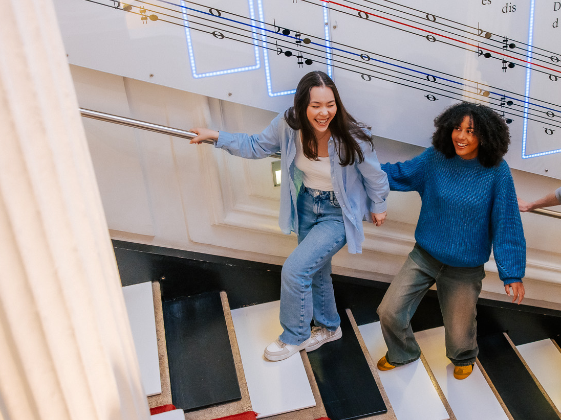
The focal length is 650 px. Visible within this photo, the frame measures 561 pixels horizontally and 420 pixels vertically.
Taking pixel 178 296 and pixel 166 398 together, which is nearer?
pixel 166 398

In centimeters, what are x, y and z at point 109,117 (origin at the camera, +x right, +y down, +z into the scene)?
(-66, -37, 261)

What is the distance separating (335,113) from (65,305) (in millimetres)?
1580

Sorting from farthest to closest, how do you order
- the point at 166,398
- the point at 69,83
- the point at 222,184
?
1. the point at 222,184
2. the point at 166,398
3. the point at 69,83

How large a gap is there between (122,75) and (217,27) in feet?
1.37

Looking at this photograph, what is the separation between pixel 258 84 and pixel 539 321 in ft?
6.61

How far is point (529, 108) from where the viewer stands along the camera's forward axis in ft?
9.21

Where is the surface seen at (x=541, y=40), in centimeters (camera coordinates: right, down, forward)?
(113, -74, 268)

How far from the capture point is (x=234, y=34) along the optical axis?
8.32 feet

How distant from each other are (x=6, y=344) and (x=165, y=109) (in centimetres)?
184

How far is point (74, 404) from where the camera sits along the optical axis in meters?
1.07

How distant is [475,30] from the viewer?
2.63 meters

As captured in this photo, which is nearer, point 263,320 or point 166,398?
point 166,398

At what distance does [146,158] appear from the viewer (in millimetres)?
2841

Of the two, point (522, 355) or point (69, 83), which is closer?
point (69, 83)

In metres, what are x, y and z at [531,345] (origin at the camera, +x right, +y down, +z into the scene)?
(1.36, 0.74, 3.41)

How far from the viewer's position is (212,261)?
301 centimetres

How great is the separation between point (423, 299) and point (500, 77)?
1158 millimetres

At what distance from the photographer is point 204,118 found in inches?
108

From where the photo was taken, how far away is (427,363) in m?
3.05

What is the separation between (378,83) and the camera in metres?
2.68

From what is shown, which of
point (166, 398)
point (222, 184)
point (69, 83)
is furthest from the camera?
point (222, 184)

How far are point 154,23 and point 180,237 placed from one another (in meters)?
0.98
